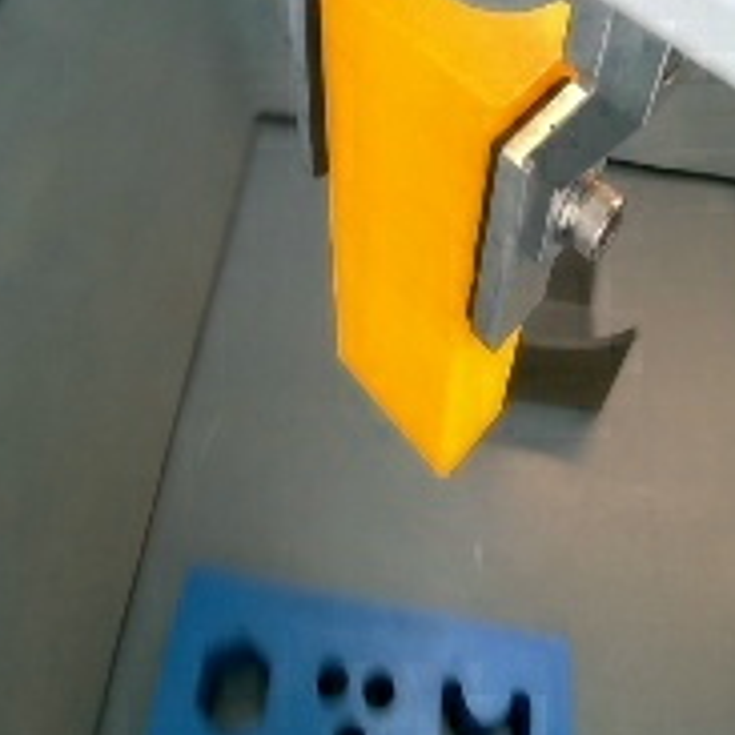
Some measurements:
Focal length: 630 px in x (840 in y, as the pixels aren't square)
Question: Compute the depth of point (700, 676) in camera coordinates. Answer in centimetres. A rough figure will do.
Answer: 41 cm

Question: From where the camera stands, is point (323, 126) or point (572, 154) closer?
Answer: point (572, 154)

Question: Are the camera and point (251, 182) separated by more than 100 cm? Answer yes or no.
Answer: no

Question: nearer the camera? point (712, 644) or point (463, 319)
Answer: point (463, 319)

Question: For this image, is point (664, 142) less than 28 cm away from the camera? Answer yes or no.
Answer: no

